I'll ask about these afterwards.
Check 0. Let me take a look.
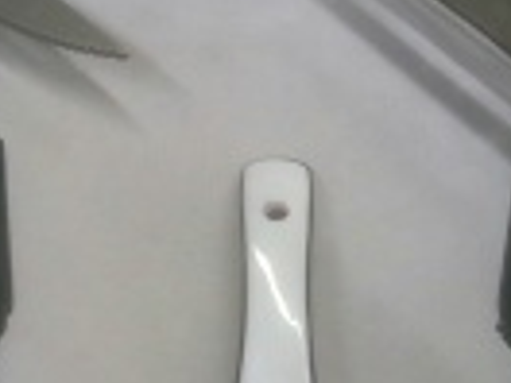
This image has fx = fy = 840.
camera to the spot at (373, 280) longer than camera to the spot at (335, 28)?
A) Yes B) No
B
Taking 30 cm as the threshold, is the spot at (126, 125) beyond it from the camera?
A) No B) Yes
A
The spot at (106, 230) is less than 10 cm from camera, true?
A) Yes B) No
B
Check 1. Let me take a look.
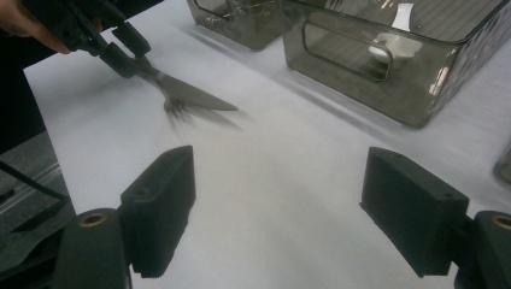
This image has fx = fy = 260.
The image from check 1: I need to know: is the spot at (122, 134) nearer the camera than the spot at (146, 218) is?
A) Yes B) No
B
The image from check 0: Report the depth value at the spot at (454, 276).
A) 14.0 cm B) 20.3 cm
B
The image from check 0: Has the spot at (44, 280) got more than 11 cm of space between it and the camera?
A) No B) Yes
B
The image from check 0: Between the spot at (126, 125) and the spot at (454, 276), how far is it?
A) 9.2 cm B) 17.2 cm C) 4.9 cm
A
